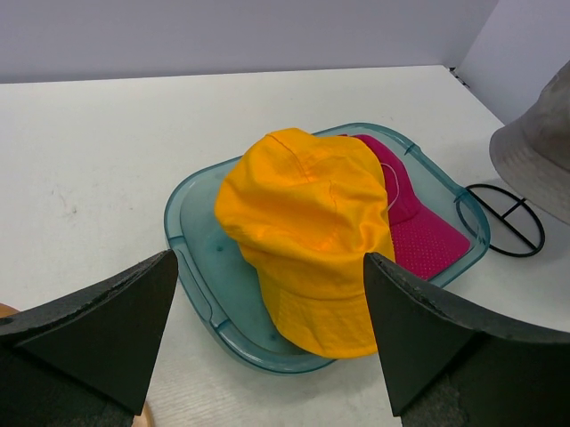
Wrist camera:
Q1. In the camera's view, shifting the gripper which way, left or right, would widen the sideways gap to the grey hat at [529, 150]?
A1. left

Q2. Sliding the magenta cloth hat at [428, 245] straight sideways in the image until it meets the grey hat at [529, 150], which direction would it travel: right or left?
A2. right

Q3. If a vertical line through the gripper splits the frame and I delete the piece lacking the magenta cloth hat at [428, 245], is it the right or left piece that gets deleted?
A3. left

